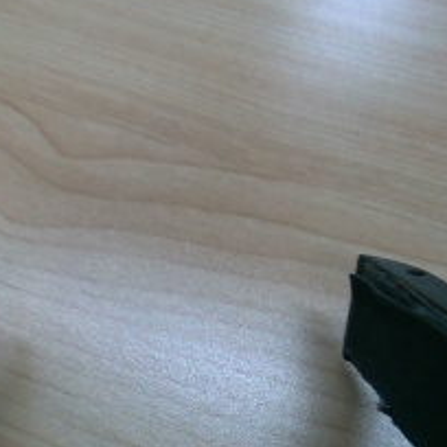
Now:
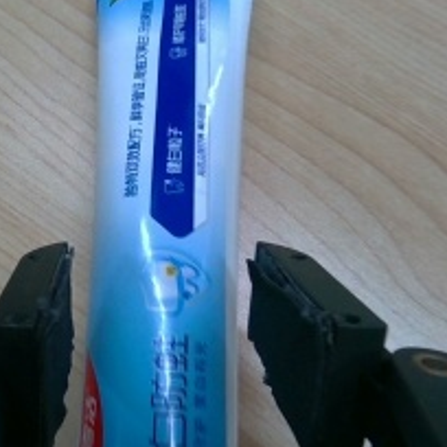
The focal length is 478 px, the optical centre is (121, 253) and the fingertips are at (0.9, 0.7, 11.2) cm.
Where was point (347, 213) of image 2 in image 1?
out of view
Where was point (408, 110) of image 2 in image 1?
out of view
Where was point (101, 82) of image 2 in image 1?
out of view
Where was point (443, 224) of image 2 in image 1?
[17, 154]
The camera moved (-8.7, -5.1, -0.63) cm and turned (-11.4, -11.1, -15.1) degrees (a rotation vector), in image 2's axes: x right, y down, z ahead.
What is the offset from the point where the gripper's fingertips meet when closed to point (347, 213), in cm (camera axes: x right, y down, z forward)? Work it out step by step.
In image 1: out of view, so can't triangulate
Depth by eye ~ 14.5 cm
Right of the camera = (x - centre x) * depth / focal length = (347 - 121) * 14.5 / 478 = 6.9 cm
Down from the camera = (y - centre y) * depth / focal length = (213 - 253) * 14.5 / 478 = -1.2 cm
Offset = (right, down, depth) - fingertips = (6.9, -1.2, 14.5) - (0.9, 0.7, 11.2) = (6.0, -1.9, 3.3) cm
Between the fingers? no
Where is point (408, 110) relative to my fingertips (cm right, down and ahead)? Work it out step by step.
In image 1: out of view, so can't triangulate
Depth by eye ~ 15.2 cm
Right of the camera = (x - centre x) * depth / focal length = (408 - 121) * 15.2 / 478 = 9.1 cm
Down from the camera = (y - centre y) * depth / focal length = (110 - 253) * 15.2 / 478 = -4.5 cm
Offset = (right, down, depth) - fingertips = (9.1, -4.5, 15.2) - (0.9, 0.7, 11.2) = (8.2, -5.2, 4.0) cm
Between the fingers? no
